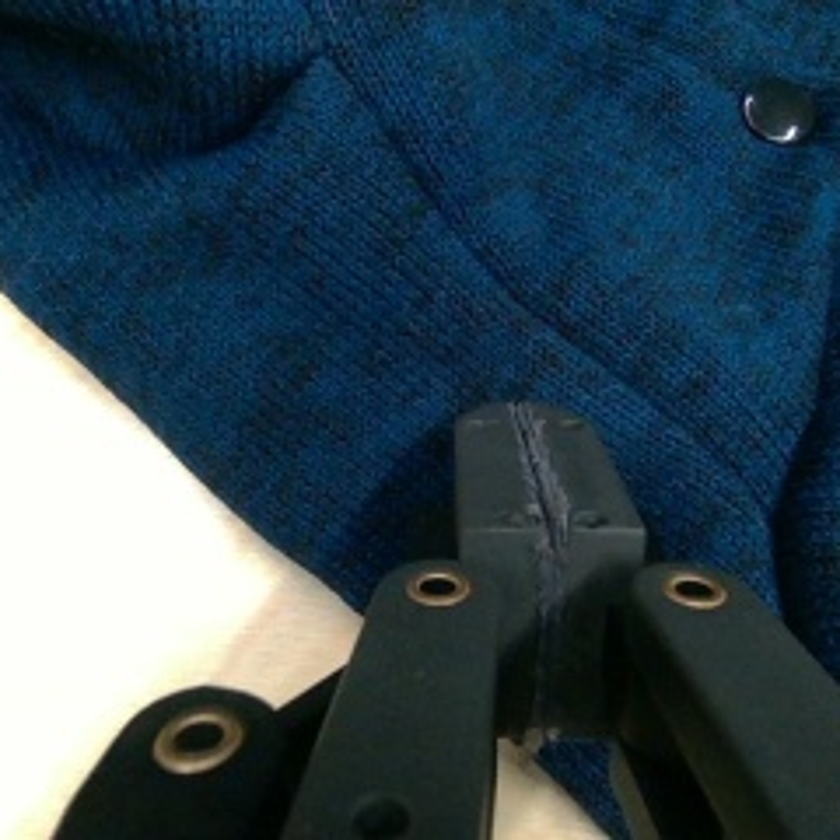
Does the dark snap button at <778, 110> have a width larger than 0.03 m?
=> nope
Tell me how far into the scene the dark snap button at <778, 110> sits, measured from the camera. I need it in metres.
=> 0.128 m
